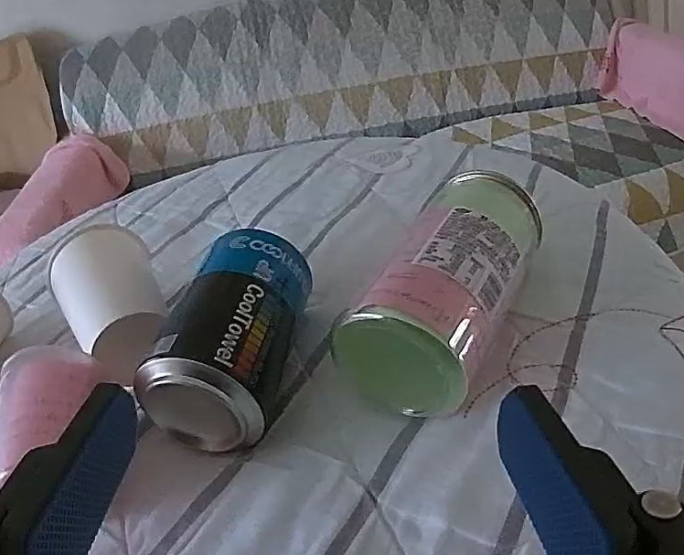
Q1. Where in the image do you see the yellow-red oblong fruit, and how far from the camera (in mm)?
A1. I can't see the yellow-red oblong fruit here.

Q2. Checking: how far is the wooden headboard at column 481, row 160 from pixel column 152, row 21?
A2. I can't find the wooden headboard in this picture.

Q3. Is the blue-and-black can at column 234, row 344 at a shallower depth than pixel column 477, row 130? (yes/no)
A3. yes

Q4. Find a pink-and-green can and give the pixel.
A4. column 440, row 303

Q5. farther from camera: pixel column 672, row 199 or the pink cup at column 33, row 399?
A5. Pixel column 672, row 199, it's more distant.

